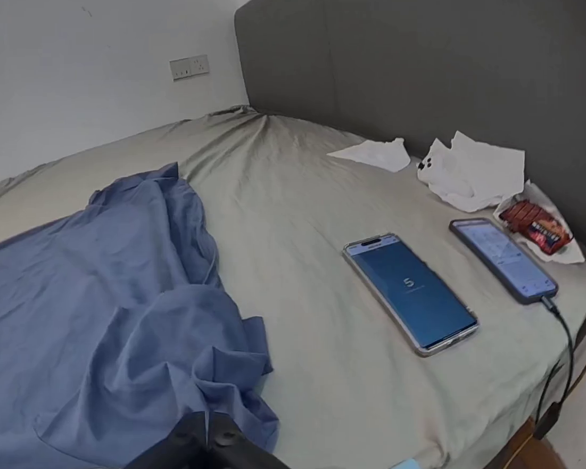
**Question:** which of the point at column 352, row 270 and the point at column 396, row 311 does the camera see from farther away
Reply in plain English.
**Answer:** I think the point at column 352, row 270.

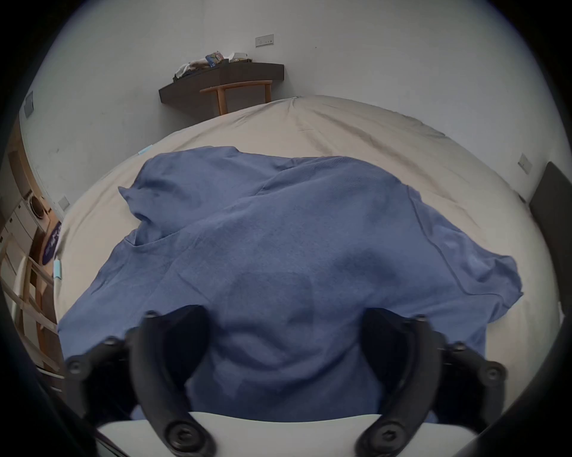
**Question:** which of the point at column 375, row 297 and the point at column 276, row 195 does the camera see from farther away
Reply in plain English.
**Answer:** I think the point at column 276, row 195.

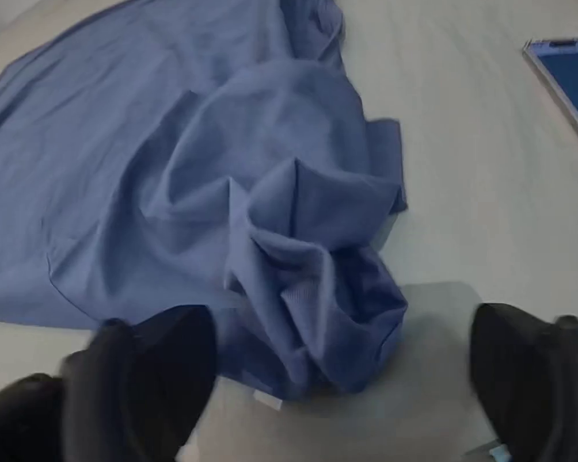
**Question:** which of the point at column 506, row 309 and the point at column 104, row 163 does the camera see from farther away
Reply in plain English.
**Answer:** I think the point at column 104, row 163.

